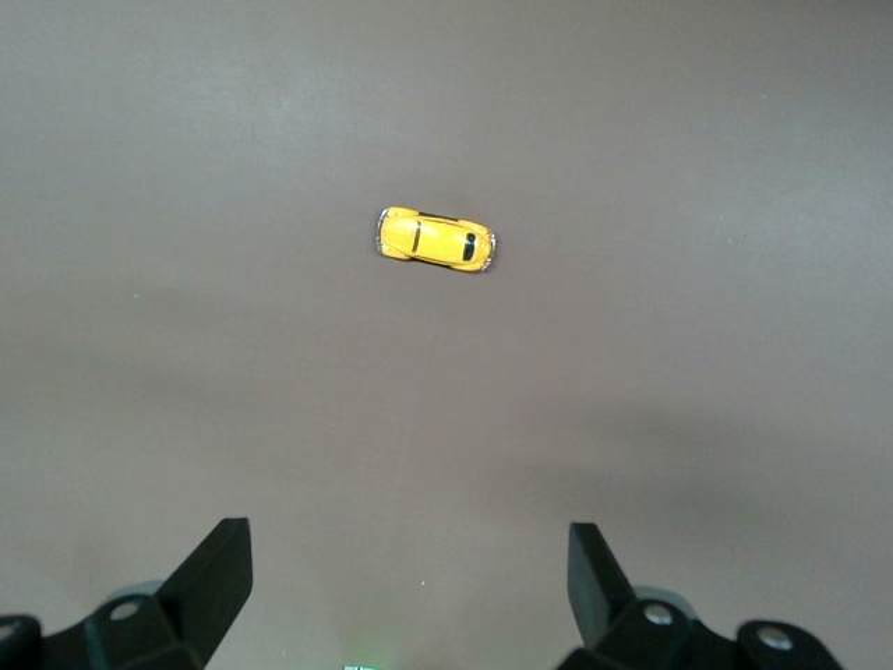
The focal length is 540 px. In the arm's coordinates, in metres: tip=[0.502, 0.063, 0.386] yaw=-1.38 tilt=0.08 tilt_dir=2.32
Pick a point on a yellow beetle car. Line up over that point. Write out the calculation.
Yellow beetle car: at (454, 243)
Where the gripper would land: (461, 335)
Error right in the picture ≈ -0.005 m
Error up in the picture ≈ 0.091 m
Picture right, in the arm's axes = (cos(yaw), sin(yaw)) = (cos(-1.38), sin(-1.38)) = (0.190, -0.982)
Picture up, in the arm's axes = (-sin(yaw), cos(yaw)) = (0.982, 0.190)
Move = error right × picture right + error up × picture up = -0.005 × (0.190, -0.982) + 0.091 × (0.982, 0.190) = (0.088, 0.022) m
New position = tip + move = (0.502, 0.063) + (0.088, 0.022) = (0.590, 0.085) m
Distance to move = √(0.088² + 0.022²) = 0.091 m
Lined up already (within 0.02 m)? 0.091 ≥ 0.02, so no
